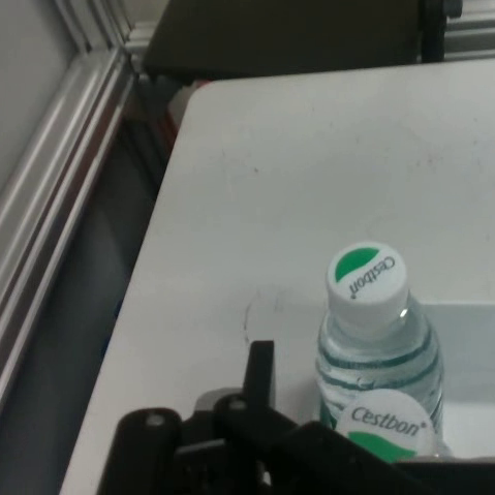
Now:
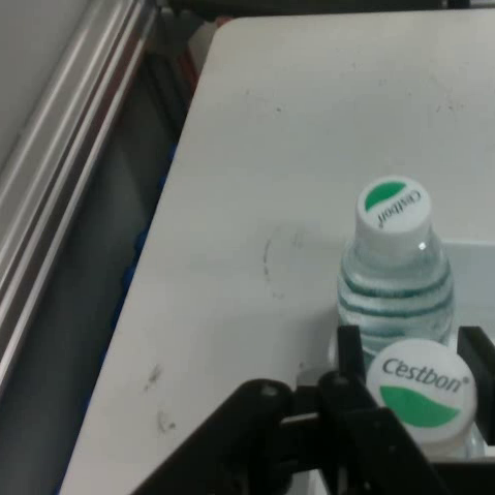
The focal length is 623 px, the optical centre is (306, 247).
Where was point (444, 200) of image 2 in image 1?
[428, 256]
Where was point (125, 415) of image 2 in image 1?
out of view
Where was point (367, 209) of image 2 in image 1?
[338, 279]
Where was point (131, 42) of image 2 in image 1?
[108, 109]
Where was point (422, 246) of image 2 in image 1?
[402, 313]
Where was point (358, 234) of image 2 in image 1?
[330, 304]
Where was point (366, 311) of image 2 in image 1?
[346, 384]
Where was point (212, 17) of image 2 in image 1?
[189, 81]
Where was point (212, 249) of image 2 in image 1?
[190, 317]
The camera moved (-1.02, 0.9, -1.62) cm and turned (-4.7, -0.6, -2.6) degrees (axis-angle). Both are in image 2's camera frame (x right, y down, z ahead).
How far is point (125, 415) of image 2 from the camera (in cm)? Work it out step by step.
Match in image 1: out of view, so can't triangulate
Depth by eye ≈ 43.1 cm
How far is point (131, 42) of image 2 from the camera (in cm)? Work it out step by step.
Match in image 1: (108, 109)
Lens distortion: small
Corrected for the turn = (108, 109) rotated by (4.7, 0.6, 2.6) degrees = (119, 46)
Disparity in x = 119 - 131 = -12 px
Pixels from centre = 119 - 306 = -187 px
Depth = (focal length * move right - pixels from centre * move ahead) / disparity = (623 * (-1.02) - (-187) * (-1.62)) / (-12) = (-635.46 - 302.94) / (-12) = -938.4 / (-12) = 78.2 cm
